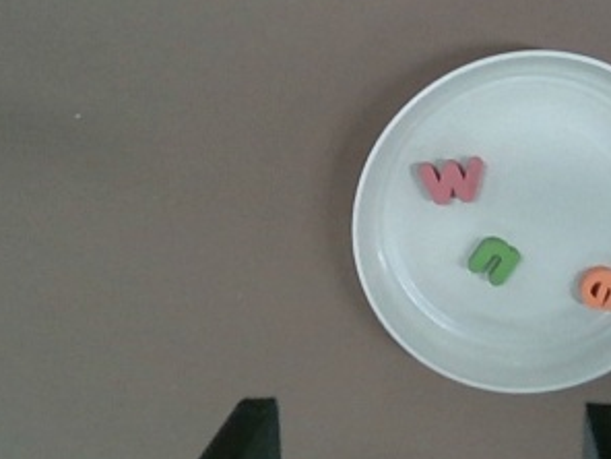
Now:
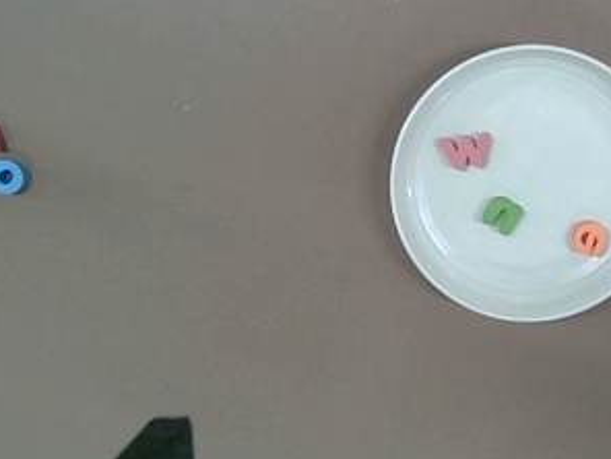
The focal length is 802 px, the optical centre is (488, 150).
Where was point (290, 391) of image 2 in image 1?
out of view
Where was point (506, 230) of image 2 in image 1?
[499, 279]
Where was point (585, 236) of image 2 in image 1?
[596, 286]
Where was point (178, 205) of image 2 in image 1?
[70, 245]
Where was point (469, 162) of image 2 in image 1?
[454, 194]
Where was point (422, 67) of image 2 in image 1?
[394, 71]
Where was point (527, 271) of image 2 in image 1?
[522, 328]
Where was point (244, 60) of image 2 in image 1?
[156, 58]
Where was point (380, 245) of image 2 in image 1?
[337, 294]
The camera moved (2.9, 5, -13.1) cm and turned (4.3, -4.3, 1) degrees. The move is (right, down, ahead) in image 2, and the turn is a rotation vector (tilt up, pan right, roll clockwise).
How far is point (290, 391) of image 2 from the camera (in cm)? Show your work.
Same point in image 1: out of view, so can't triangulate
Depth ≈ 60.9 cm
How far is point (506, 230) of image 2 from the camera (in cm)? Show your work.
Same point in image 1: (499, 279)
Lens distortion: small
Corrected for the turn = (499, 279) rotated by (-4.3, 4.3, -1) degrees = (563, 342)
Shift in y = 342 - 230 = 112 px
Pixels from centre = 342 - 150 = 192 px
Depth = (focal length * move down - pixels from centre * move ahead) / shift = (802 * 5 - 192 * (-13.1)) / 112 = (4010 - (-2515.2)) / 112 = 6525.2 / 112 = 58.3 cm
